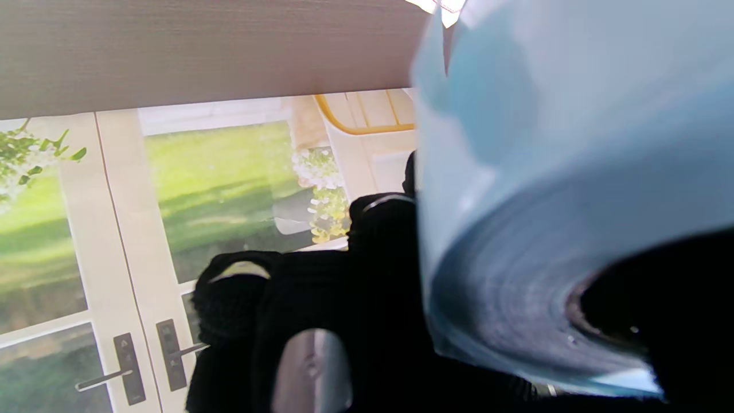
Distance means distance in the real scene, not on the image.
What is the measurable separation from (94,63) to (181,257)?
0.663 ft

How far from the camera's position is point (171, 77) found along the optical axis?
31.3 centimetres

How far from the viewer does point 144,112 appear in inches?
14.43

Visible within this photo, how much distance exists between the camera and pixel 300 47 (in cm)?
32.0

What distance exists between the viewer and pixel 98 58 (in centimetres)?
25.5

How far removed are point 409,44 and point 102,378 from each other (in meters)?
0.493

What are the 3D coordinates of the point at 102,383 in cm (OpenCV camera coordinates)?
(-27.8, 18.4, 31.6)

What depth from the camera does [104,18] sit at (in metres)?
0.215

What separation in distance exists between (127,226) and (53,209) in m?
0.071

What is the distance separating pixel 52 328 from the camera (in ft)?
1.016

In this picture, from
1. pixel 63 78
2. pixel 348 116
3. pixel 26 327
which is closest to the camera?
pixel 63 78

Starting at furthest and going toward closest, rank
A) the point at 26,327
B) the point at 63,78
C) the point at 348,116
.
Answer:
1. the point at 348,116
2. the point at 26,327
3. the point at 63,78

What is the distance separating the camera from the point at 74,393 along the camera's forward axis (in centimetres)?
31.0

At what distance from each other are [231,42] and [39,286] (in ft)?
1.026

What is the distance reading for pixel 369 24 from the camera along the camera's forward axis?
0.310m

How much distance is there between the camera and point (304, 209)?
0.405 meters

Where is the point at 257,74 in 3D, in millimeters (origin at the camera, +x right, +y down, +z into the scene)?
(-132, -146, 352)

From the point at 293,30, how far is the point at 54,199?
0.309 meters

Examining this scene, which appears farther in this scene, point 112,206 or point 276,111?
point 276,111

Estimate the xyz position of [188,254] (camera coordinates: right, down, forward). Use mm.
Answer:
(-212, 58, 355)

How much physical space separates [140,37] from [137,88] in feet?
0.303

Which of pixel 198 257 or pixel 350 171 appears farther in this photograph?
pixel 350 171

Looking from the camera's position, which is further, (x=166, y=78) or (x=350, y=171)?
(x=350, y=171)
